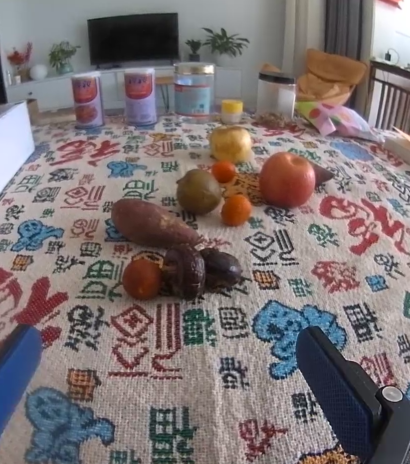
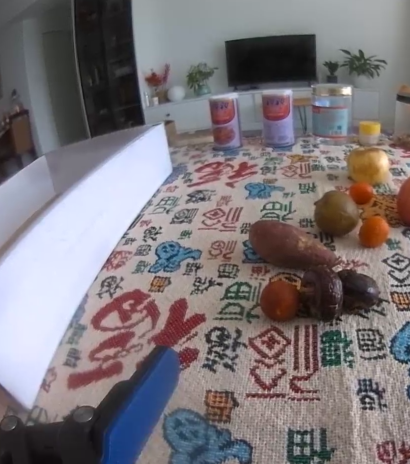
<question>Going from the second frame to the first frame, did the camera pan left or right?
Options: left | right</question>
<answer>right</answer>
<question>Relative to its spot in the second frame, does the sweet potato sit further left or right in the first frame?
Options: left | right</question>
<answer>left</answer>
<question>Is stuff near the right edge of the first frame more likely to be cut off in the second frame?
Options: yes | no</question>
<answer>yes</answer>
